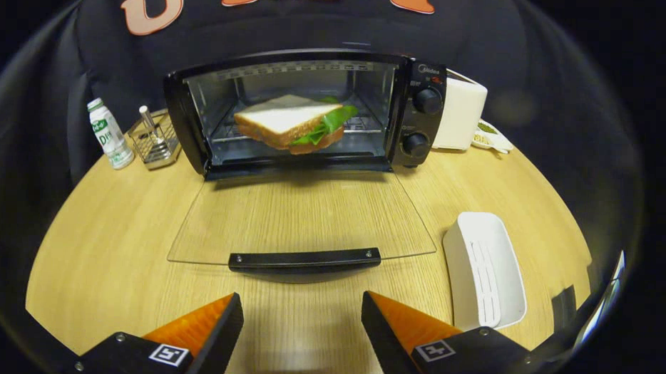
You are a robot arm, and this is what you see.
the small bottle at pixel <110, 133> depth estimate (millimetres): 283
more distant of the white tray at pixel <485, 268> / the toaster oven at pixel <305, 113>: toaster oven
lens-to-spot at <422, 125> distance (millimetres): 282
